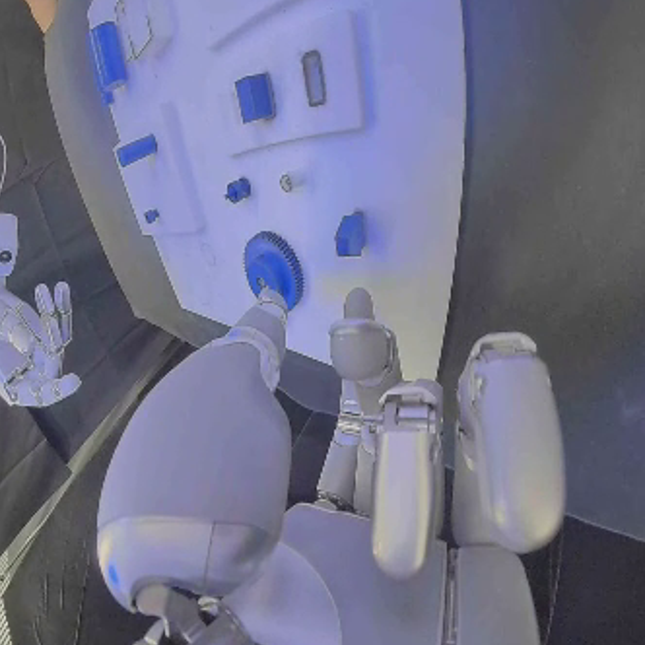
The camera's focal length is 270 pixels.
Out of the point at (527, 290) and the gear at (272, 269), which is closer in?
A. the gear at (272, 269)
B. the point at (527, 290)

B

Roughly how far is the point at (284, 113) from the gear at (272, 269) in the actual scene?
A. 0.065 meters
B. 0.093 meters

B

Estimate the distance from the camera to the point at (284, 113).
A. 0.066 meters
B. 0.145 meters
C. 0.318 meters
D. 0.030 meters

B

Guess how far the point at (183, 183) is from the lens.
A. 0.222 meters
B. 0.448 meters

A

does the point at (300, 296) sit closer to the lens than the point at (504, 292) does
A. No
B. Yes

A

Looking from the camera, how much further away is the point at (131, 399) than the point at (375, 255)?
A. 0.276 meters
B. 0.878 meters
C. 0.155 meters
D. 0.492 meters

B

